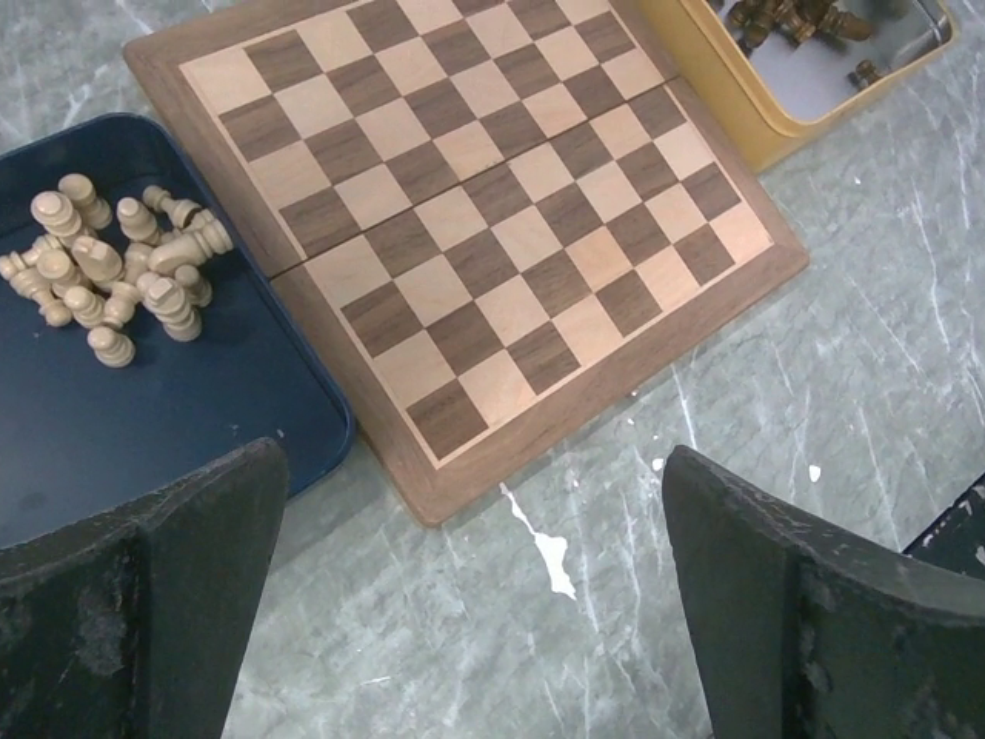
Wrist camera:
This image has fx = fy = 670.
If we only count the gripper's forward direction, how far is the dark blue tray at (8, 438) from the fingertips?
3.3 in
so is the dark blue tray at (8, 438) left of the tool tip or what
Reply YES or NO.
YES
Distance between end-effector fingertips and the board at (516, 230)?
9.2 in
